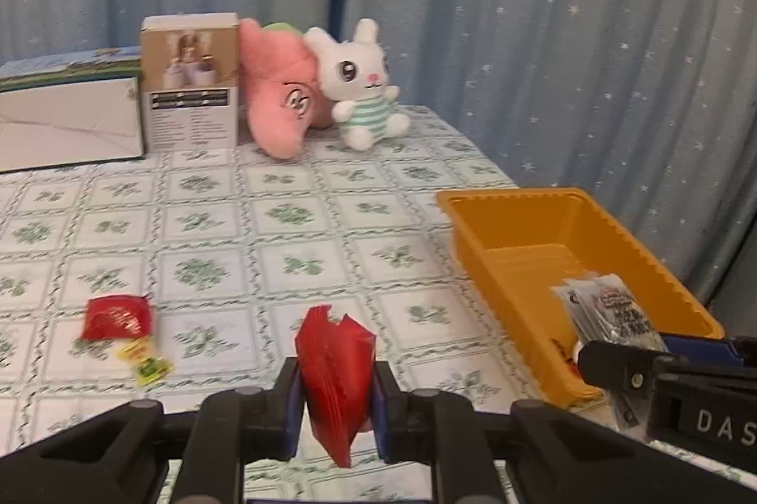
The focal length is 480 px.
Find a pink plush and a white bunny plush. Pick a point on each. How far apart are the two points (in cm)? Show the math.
Pink plush: pixel (286, 101), depth ≈ 65.7 cm
White bunny plush: pixel (354, 69), depth ≈ 63.9 cm
Offset across the image ≈ 10.4 cm
Depth offset = 65.7 - 63.9 = 1.8 cm
Total distance = sqrt(offset across the image^2 + depth offset^2) = sqrt(10.4^2 + 1.8^2) = 10.6 cm
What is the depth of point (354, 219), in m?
0.548
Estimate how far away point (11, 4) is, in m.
0.743
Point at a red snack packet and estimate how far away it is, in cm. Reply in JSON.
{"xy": [111, 316], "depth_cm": 36.1}
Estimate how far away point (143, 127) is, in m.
0.613
